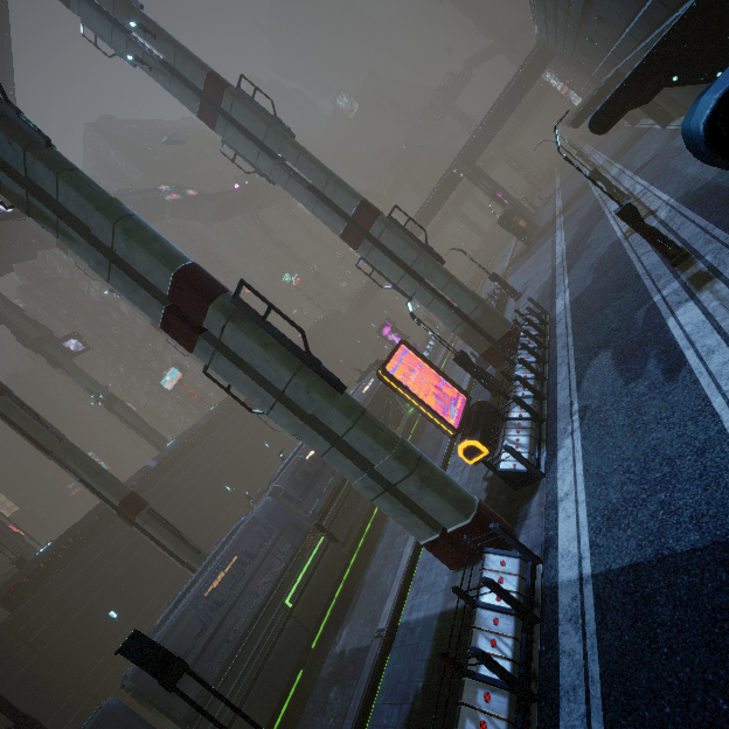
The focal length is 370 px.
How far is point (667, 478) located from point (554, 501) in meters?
2.55

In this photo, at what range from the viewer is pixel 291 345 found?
8.73m

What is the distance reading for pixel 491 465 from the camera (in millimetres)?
10258

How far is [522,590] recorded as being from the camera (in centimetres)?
751

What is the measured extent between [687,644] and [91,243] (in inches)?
541

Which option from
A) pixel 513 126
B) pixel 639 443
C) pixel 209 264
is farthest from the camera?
pixel 513 126

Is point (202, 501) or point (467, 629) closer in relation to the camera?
point (467, 629)

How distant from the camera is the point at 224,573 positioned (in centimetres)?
1532

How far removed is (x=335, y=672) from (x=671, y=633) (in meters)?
12.7

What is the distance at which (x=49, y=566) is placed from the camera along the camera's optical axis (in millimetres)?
26051

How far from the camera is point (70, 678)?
76.8 ft

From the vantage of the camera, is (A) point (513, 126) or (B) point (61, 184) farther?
(A) point (513, 126)

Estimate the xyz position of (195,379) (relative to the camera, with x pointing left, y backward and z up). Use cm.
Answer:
(2849, -6300, -243)

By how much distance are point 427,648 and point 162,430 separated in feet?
252

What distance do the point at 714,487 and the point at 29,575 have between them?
36133 mm

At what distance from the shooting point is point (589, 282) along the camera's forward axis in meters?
16.6

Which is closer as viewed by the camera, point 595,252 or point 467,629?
point 467,629

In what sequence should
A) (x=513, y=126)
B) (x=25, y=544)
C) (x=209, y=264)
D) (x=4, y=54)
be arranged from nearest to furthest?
(x=4, y=54)
(x=25, y=544)
(x=209, y=264)
(x=513, y=126)

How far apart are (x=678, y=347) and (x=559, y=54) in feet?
135

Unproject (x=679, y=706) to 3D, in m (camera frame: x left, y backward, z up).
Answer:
(-3.82, -4.59, -4.15)

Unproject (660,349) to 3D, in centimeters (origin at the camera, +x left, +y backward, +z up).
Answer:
(-746, -944, 37)

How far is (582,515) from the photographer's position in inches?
309

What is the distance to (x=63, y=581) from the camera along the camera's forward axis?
25453 mm
